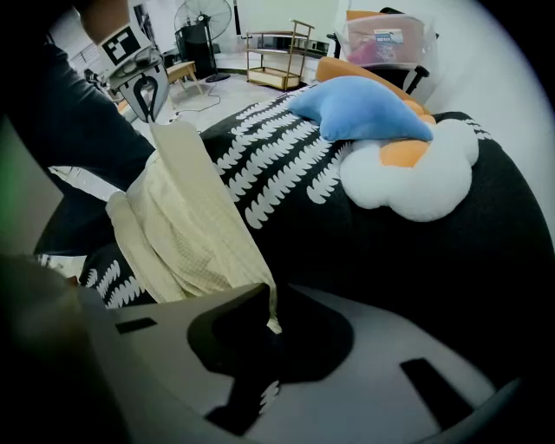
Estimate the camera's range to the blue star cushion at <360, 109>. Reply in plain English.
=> The blue star cushion at <360, 109> sits about 7.3 inches away.
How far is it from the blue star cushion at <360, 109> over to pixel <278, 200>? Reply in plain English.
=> Approximately 9.8 inches.
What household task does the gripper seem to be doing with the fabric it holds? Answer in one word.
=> Folding
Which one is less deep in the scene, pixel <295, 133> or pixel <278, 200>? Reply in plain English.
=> Closer: pixel <278, 200>
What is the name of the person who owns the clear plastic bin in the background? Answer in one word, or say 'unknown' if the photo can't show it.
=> Unknown
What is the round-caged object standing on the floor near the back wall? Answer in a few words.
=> An electric fan
